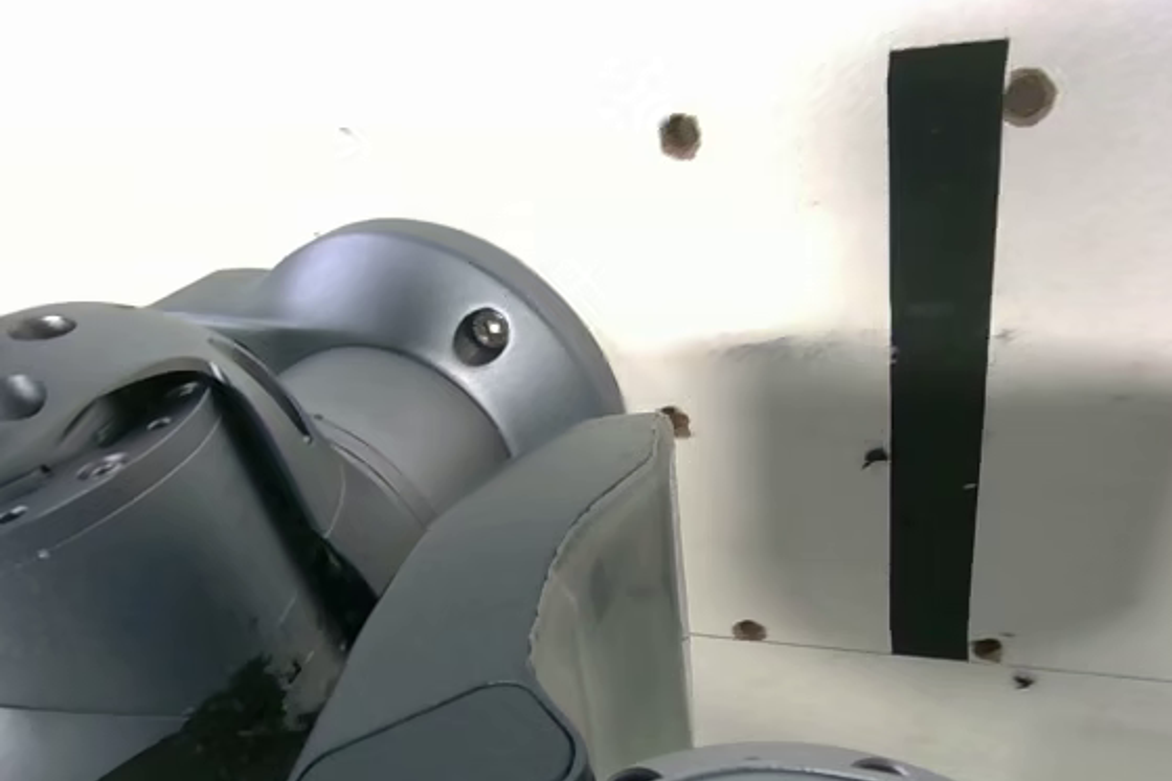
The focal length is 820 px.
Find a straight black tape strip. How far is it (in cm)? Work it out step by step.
Pixel: (942, 350)
Endpoints: (893, 344), (989, 351)
Apparent size = sqrt((989 - 893)^2 + (351 - 344)^2) = 96 px
Physical size: about 2.0 cm
Depth = focal length * physical size / apparent size = 820 * 2.0 / 96 = 17.1 cm
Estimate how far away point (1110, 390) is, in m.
0.169
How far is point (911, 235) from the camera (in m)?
0.162
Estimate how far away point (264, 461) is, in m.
0.127
